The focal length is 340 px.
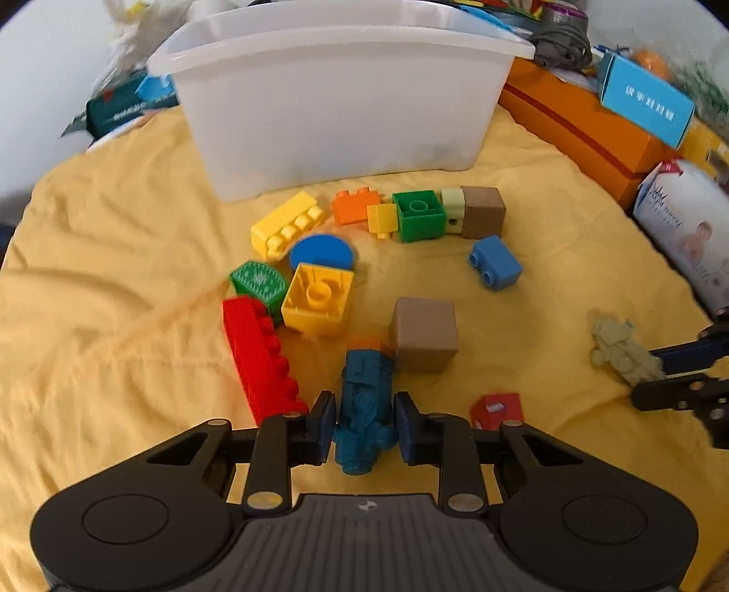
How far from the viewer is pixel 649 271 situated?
0.216 meters

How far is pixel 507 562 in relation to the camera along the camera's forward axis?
0.140 ft

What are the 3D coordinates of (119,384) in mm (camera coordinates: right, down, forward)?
(-140, 34, 157)

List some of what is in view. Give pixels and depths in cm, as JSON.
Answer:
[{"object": "long red brick", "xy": [260, 360], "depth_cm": 15.1}, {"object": "white bin", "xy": [337, 100], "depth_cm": 19.3}, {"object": "yellow cloth", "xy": [114, 319], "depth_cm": 17.9}, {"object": "brown cube", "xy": [425, 335], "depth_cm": 15.8}]

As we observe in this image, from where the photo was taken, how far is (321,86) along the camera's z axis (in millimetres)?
179

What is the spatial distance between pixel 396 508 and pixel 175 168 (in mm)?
330

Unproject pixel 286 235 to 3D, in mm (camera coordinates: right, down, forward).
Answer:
(-49, -57, 206)

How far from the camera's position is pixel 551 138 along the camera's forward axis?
316 mm

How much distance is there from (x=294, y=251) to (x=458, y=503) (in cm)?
17.6

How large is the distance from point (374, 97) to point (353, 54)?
0.040 m

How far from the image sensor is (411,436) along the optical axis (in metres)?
0.103

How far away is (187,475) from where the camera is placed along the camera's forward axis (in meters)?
0.064

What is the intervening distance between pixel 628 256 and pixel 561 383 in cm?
15.7

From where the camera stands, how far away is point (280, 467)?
73 mm

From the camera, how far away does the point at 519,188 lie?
0.257 metres

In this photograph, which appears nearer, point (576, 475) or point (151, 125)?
point (576, 475)

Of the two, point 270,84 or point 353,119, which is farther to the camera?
point 353,119

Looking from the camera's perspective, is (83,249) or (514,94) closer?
(83,249)
